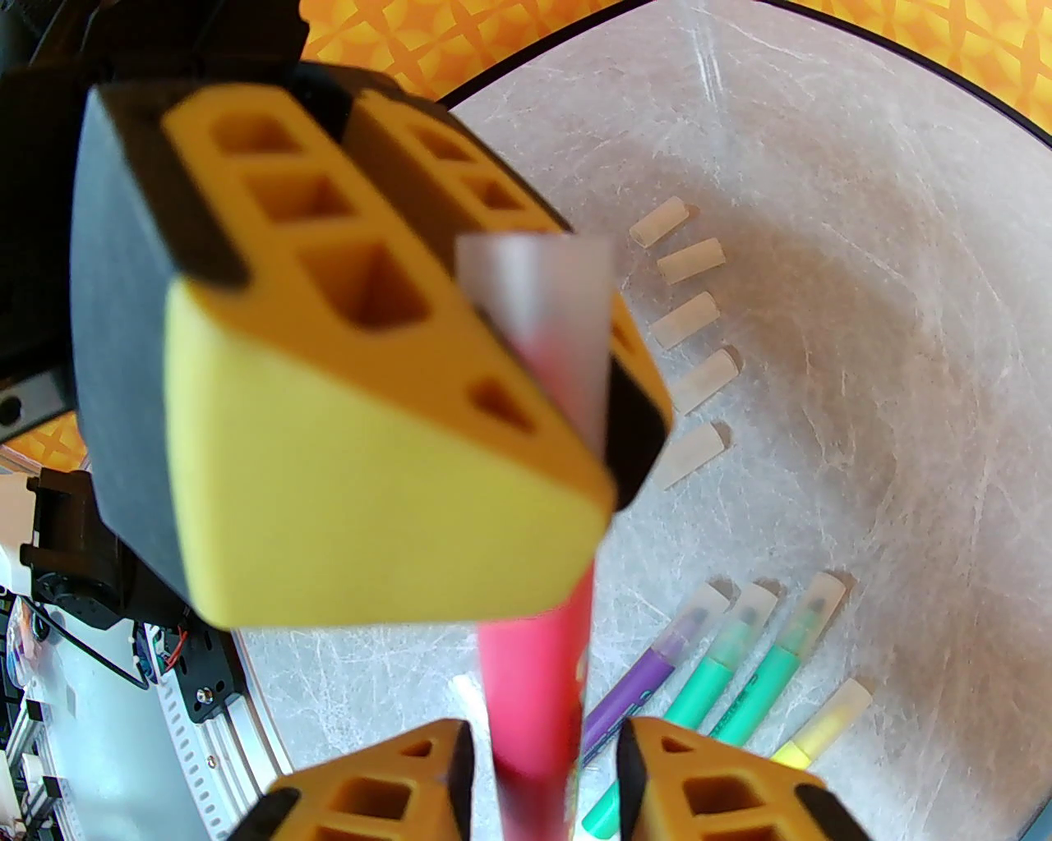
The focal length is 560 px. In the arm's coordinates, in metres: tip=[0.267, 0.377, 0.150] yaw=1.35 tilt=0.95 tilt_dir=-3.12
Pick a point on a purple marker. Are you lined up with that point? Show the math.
Purple marker: pixel (707, 605)
Where the gripper would land if it went straight down: (542, 725)
Gap right in the image ≈ 0.029 m
Gap up in the image ≈ 0.040 m
Image right, in the arm's axes = (cos(yaw), sin(yaw)) = (cos(1.35), sin(1.35)) = (0.219, 0.976)
Image up, in the arm's axes = (-sin(yaw), cos(yaw)) = (-0.976, 0.219)
Move = gap right * image right + gap up * image up = 0.029 * (0.219, 0.976) + 0.040 * (-0.976, 0.219) = (-0.033, 0.037) m
Target = tip + move = (0.267, 0.377) + (-0.033, 0.037) = (0.234, 0.414) m
Length of the move = sqrt((-0.033)^2 + 0.037^2) = 0.050 m
Lined up (within 0.02 m)? 0.050 >= 0.02, so no
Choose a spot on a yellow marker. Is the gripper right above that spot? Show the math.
Yellow marker: pixel (849, 702)
Where the gripper would land if it went straight down: (542, 725)
Gap right in the image ≈ 0.090 m
Gap up in the image ≈ -0.013 m, ignoring height (the point only appears above the landing spot because of the viewpoint)
Image right, in the arm's axes = (cos(yaw), sin(yaw)) = (cos(1.35), sin(1.35)) = (0.219, 0.976)
Image up, in the arm's axes = (-sin(yaw), cos(yaw)) = (-0.976, 0.219)
Move = gap right * image right + gap up * image up = 0.090 * (0.219, 0.976) + (-0.013) * (-0.976, 0.219) = (0.032, 0.085) m
Target = tip + move = (0.267, 0.377) + (0.032, 0.085) = (0.299, 0.462) m
Length of the move = sqrt(0.032^2 + 0.085^2) = 0.091 m
Lined up (within 0.02 m)? 0.091 >= 0.02, so no
